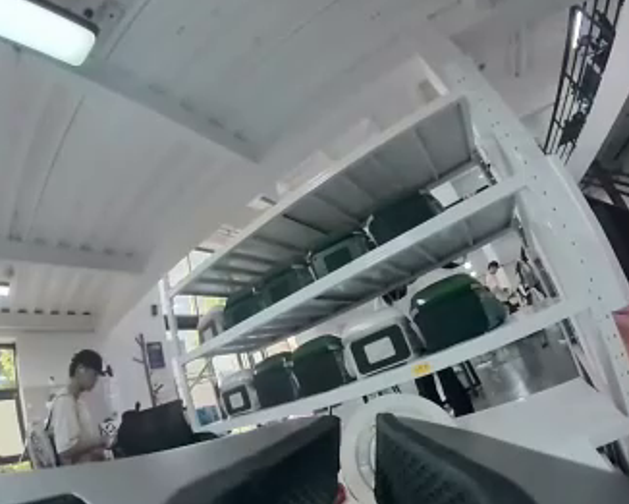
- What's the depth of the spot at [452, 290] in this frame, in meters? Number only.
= 1.036
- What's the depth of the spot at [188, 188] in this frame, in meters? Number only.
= 2.667
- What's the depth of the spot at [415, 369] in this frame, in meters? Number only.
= 0.918
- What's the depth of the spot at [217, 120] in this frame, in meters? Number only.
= 2.179
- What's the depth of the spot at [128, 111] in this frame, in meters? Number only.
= 1.629
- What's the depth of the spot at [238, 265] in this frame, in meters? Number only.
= 1.862
